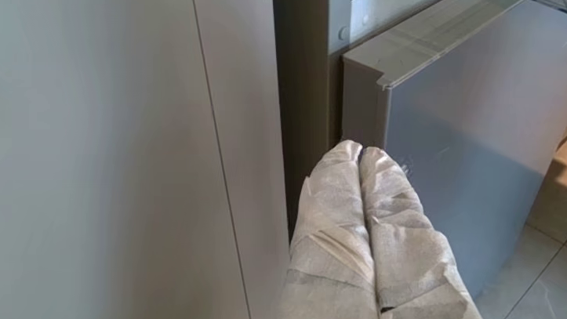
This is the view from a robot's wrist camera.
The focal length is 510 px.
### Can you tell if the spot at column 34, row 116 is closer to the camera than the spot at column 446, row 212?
yes

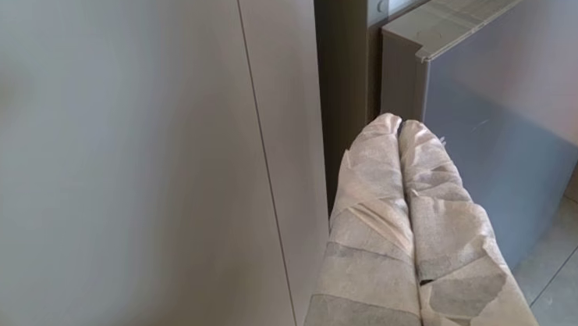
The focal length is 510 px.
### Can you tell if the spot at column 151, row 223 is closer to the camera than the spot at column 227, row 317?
yes

